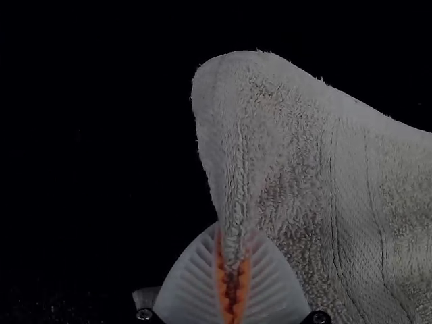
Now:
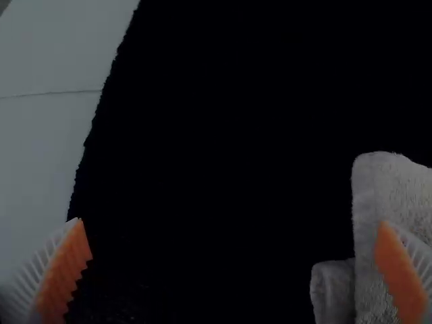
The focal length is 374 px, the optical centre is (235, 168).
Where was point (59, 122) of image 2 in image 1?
out of view
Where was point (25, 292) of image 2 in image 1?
on the gripper
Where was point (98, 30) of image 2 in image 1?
out of view
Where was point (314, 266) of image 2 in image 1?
[139, 292]
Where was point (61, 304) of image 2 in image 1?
on the gripper
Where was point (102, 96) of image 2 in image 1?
out of view
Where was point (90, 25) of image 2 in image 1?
out of view
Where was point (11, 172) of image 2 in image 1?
out of view
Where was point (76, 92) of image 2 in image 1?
out of view
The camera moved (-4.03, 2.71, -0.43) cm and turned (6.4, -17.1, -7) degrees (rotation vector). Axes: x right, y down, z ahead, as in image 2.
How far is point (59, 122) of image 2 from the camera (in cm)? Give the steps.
Match in image 1: out of view, so can't triangulate
Depth ~ 23.1 cm
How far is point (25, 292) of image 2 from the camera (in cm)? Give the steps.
Match in image 1: it moves with the camera, so can't triangulate
Depth ~ 8.5 cm
